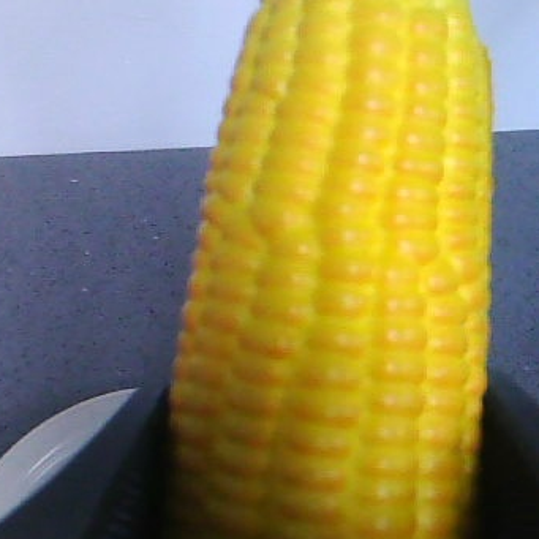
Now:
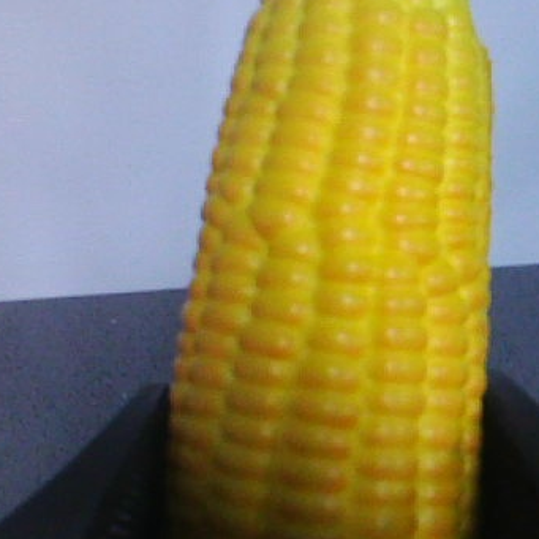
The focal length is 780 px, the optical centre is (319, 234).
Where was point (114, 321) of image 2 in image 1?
[75, 181]
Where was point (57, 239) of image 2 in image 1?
[12, 95]
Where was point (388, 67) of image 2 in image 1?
moved
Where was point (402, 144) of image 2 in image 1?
moved
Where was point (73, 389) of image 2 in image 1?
[35, 245]
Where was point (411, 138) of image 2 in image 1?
moved
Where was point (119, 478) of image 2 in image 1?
on the gripper
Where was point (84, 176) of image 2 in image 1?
[37, 27]
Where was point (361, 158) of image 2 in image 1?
moved
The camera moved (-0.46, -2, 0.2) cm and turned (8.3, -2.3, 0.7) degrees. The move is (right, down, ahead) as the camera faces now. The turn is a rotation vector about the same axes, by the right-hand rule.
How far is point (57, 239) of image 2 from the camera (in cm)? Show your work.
Match in image 1: (12, 95)
Lens distortion: small
Corrected for the turn = (12, 95) rotated by (-8.3, 2.3, -0.7) degrees = (51, 214)
Shift in y = 214 - 239 = -25 px
Pixels from centre = 214 - 234 = -20 px
Depth = (focal length * move down - pixels from centre * move ahead) / shift = (780 * (-2) - (-20) * 0.2) / (-25) = (-1560 - (-4)) / (-25) = -1556 / (-25) = 62.2 cm
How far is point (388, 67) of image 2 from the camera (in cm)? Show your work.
Match in image 1: it moved, so can't triangulate
Estimated depth ≈ 10.4 cm
